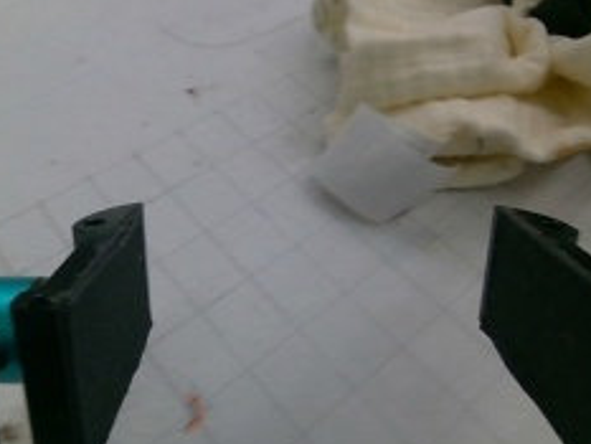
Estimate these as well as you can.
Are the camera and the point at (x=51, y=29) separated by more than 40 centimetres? no
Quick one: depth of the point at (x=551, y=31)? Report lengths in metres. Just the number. 0.214
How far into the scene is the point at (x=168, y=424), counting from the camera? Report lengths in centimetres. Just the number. 14.6
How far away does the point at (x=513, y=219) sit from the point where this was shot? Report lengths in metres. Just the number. 0.102
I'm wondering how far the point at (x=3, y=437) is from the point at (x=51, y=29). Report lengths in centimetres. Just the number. 19.8
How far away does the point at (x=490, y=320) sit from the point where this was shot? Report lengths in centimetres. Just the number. 11.8
